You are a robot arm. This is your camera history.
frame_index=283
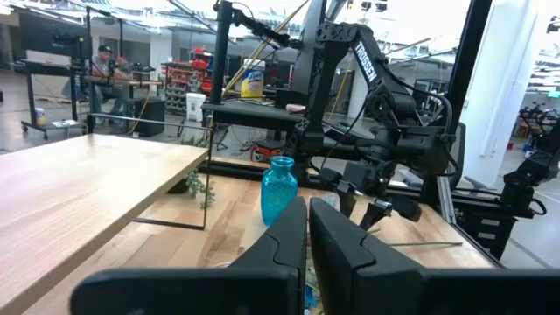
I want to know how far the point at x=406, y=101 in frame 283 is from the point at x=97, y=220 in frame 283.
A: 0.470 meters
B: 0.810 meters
A
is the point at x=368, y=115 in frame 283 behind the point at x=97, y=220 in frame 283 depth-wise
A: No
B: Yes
B
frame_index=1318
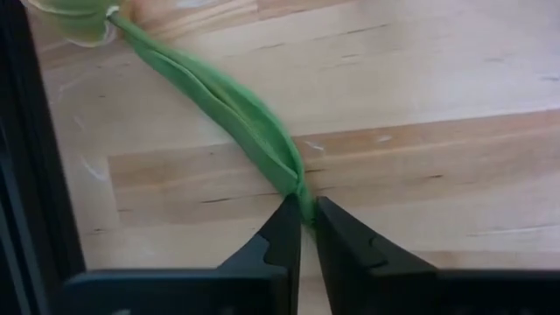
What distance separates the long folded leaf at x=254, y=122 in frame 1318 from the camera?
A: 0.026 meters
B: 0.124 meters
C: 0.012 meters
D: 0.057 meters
B
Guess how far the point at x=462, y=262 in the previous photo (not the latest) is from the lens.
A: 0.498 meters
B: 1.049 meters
A
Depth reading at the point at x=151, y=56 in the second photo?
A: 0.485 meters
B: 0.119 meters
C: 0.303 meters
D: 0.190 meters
B
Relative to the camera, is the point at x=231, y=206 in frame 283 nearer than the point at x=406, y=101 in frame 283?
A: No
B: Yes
A
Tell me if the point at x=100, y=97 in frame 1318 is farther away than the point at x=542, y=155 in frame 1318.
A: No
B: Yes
B
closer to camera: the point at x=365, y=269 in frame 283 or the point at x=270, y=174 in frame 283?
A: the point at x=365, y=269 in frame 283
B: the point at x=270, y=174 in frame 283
A
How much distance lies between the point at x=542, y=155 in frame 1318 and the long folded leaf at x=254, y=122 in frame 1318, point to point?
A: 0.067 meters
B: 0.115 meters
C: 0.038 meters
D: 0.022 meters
B
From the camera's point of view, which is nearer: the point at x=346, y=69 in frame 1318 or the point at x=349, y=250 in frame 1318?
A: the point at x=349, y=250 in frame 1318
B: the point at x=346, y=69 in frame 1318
A
